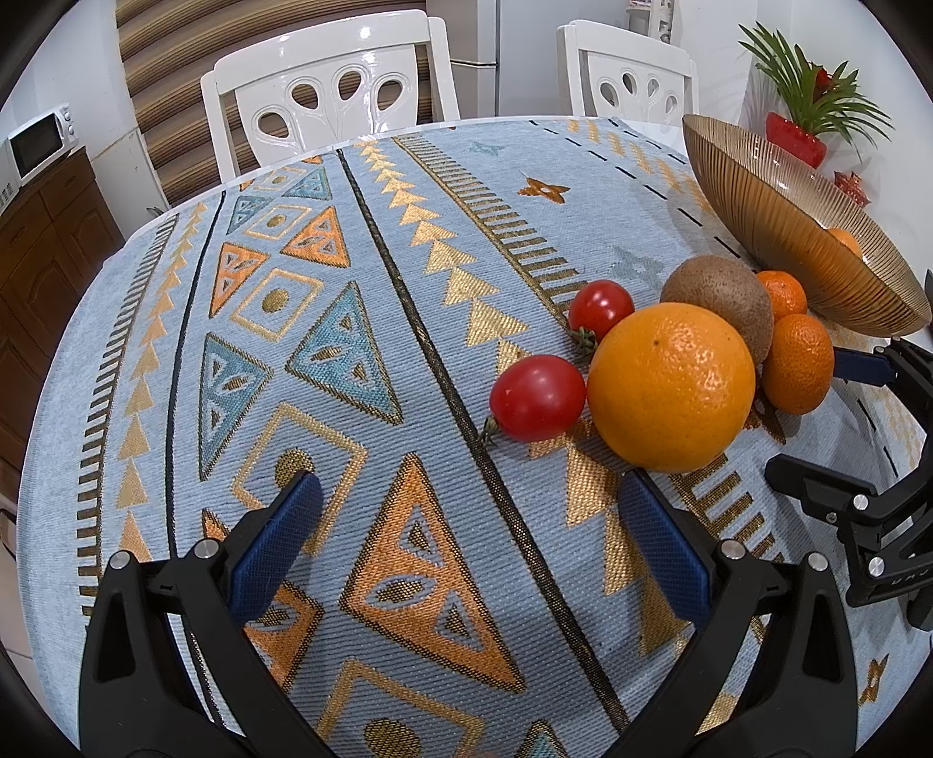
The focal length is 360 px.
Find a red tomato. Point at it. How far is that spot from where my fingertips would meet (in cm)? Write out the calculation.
Where the fingertips would meet: pixel (465, 468), depth ≈ 13.1 cm
Red tomato: pixel (539, 396), depth ≈ 10.8 cm
Forward = object depth − fingertip depth = 10.8 − 13.1 = -2.3 cm
Right of the fingertips ≈ 2.2 cm
Down from the fingertips ≈ -2.8 cm
Distance = √(forward² + right² + down²) = √((-2.3)² + 2.2² + (-2.8)²) = 4.2 cm
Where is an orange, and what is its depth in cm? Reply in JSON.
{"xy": [672, 377], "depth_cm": 8.7}
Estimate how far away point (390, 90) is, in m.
1.175
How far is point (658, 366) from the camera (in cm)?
8.9
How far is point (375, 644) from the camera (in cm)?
8.4
